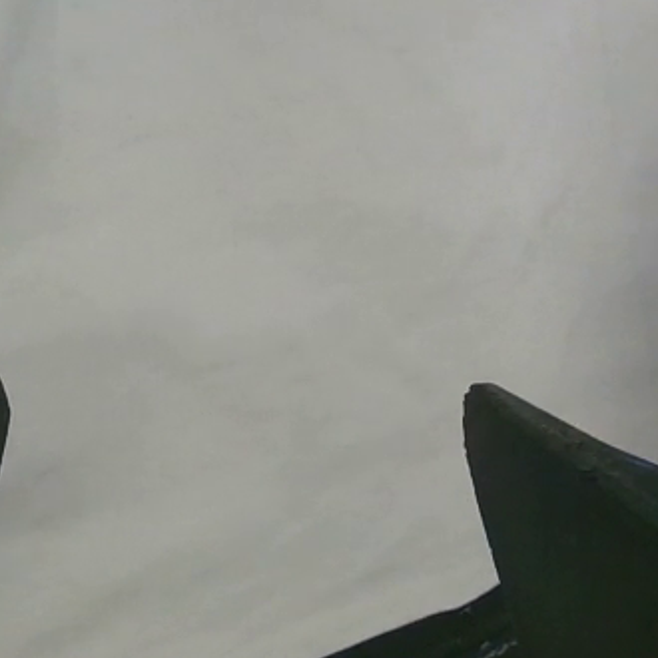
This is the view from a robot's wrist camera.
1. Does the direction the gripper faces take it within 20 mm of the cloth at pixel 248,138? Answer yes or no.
no
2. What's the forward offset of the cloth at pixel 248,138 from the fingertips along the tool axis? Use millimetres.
144 mm more.
